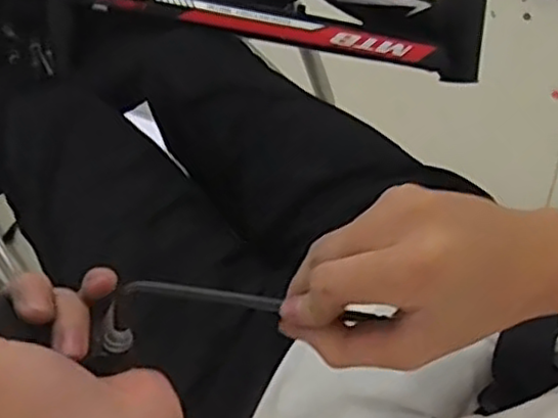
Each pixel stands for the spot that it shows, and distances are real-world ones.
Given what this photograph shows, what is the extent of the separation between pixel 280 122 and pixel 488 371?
0.288 metres

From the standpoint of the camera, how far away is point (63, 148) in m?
0.606

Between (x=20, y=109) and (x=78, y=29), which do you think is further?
(x=78, y=29)

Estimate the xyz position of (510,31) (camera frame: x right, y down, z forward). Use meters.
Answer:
(0.439, -0.338, 1.238)

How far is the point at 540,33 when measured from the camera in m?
1.219

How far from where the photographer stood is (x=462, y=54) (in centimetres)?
78.0

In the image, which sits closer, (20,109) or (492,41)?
(20,109)

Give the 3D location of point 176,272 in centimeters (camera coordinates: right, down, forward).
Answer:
(-7.4, 4.6, 55.7)

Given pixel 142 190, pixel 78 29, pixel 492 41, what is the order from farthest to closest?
pixel 492 41
pixel 78 29
pixel 142 190

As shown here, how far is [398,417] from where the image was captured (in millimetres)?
374

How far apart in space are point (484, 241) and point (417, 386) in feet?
0.409

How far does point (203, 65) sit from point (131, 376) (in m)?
0.432

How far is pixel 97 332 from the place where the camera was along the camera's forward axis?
1.111ft

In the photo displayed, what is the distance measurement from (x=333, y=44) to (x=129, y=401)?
540mm

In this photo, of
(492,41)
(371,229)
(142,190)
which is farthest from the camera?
(492,41)

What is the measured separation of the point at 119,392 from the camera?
0.311 m

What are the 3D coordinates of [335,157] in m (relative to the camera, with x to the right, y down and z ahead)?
(0.047, -0.042, 0.563)

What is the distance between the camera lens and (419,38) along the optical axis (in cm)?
79.1

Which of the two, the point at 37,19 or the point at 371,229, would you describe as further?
the point at 37,19

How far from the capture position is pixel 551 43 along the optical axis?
3.959 feet

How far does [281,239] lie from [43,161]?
8.39 inches

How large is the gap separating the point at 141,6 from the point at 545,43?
0.792m

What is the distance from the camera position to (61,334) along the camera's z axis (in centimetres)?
32.7
